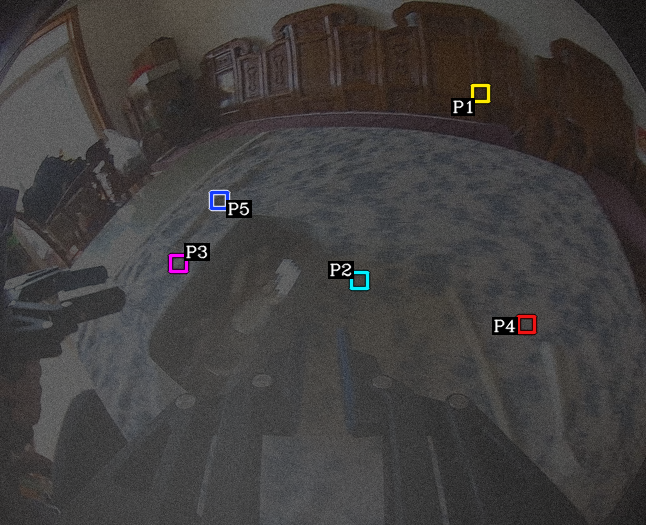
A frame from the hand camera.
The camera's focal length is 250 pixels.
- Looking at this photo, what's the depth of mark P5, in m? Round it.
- 0.46 m
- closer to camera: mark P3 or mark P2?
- Mark P2
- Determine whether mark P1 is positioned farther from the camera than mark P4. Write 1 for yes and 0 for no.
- 1
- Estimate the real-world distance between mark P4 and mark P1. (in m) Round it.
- 1.16 m
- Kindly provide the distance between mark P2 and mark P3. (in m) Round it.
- 0.29 m
